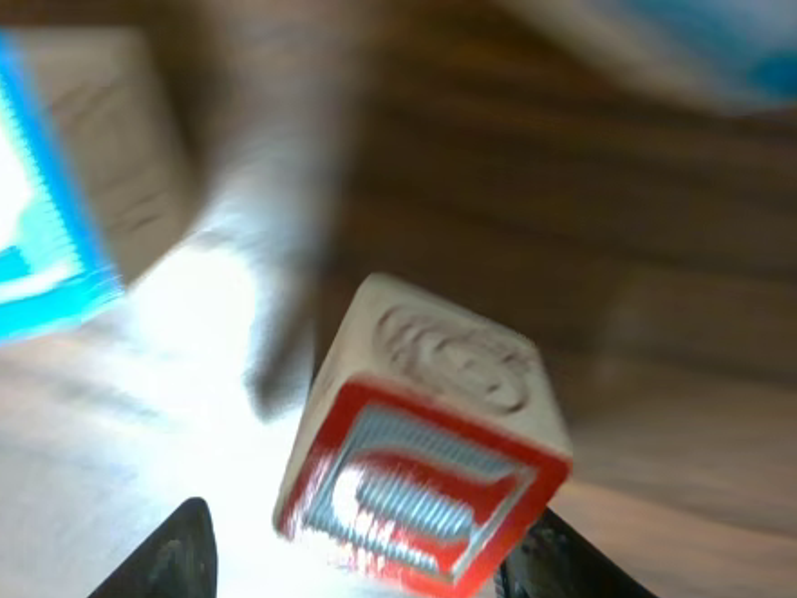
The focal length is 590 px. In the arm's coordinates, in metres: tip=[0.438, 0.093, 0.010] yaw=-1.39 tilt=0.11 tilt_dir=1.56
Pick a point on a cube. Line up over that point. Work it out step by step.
Cube: at (427, 470)
Going straight down, the gripper lands at: (346, 466)
Error right in the picture ≈ 0.013 m
Error up in the picture ≈ 0.024 m
Picture right, in the arm's axes = (cos(yaw), sin(yaw)) = (cos(-1.39), sin(-1.39)) = (0.180, -0.984)
Picture up, in the arm's axes = (-sin(yaw), cos(yaw)) = (0.984, 0.180)
Move = error right × picture right + error up × picture up = 0.013 × (0.180, -0.984) + 0.024 × (0.984, 0.180) = (0.026, -0.008) m
New position = tip + move = (0.438, 0.093) + (0.026, -0.008) = (0.464, 0.085) m
Distance to move = √(0.026² + (-0.008)²) = 0.027 m
Lined up before the move (within 0.02 m)? 0.027 ≥ 0.02, so no
